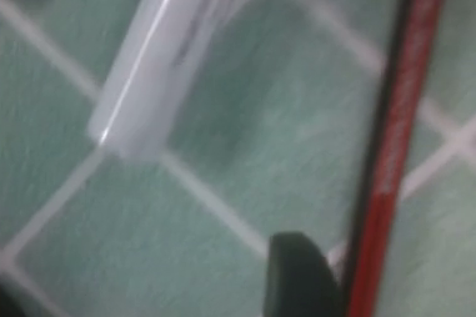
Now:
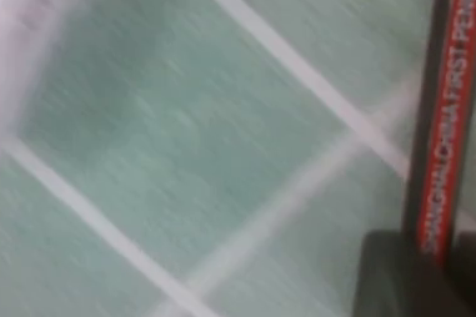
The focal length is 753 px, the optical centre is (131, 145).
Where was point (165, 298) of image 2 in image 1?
hidden
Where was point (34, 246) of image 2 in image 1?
[179, 238]
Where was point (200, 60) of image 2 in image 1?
[318, 79]
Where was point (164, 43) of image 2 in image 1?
[287, 65]
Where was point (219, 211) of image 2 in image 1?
[336, 207]
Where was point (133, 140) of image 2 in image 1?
[261, 147]
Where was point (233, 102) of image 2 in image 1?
[346, 114]
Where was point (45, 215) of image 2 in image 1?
[188, 211]
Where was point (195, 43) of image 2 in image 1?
[313, 65]
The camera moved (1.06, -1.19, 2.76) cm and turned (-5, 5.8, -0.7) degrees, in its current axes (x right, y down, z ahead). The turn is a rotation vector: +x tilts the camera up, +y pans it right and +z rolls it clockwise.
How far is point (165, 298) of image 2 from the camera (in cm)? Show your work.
Match in image 1: hidden, so can't triangulate
Depth by eye ≈ 13.2 cm
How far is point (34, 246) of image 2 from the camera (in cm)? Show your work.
Match in image 1: (179, 238)
Lens distortion: small
With the camera's turn undone = (179, 238) rotated by (5, -5.8, 0.7) degrees = (102, 172)
Disparity in y = 172 − 246 = -74 px
Pixels from centre = 172 − 145 = 27 px
Depth = (focal length × move down − pixels from centre × move ahead) ÷ disparity = (753 × (-1.19) − 27 × 2.76) ÷ (-74) = (-896.07 − 74.52) ÷ (-74) = -970.59 ÷ (-74) = 13.1 cm
